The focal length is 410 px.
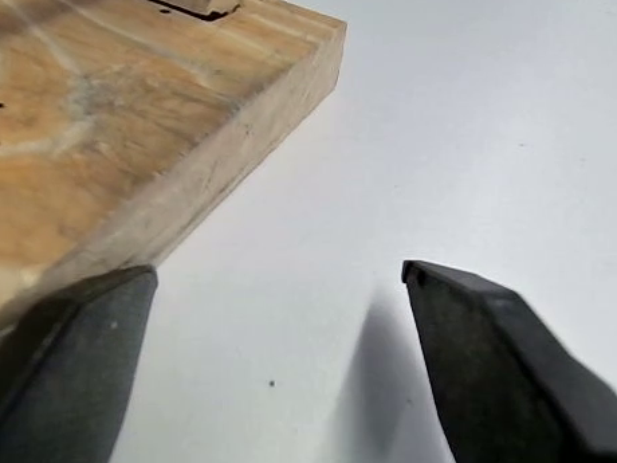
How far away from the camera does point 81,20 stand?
0.147 metres

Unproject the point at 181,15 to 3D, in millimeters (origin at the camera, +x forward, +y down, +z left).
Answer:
(163, -88, 51)

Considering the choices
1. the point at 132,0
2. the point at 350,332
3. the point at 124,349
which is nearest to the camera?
the point at 124,349

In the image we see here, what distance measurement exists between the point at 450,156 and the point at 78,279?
139 mm

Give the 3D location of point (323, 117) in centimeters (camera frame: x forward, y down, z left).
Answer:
(17.5, -4.9, -0.7)

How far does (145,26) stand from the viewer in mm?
152

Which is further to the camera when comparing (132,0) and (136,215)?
(132,0)

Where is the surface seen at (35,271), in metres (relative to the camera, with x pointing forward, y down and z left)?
(0.077, 0.008, 0.052)

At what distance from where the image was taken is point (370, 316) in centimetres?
11.4

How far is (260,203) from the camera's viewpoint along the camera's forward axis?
0.136 metres

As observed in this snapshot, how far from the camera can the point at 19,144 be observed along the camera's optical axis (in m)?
0.098

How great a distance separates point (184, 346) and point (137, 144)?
0.053 m

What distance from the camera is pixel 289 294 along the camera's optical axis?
11.5 cm

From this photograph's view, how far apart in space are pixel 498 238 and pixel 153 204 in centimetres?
11.0

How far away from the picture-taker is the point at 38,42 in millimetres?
133

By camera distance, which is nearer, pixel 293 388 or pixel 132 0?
pixel 293 388

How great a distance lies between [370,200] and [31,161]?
3.96 inches

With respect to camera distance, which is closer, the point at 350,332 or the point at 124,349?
the point at 124,349

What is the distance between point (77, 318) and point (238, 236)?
0.209 feet

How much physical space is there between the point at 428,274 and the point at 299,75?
97 mm

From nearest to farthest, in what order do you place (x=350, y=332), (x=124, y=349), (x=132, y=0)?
(x=124, y=349), (x=350, y=332), (x=132, y=0)

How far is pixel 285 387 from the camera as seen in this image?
99 mm

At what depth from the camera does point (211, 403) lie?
0.094m
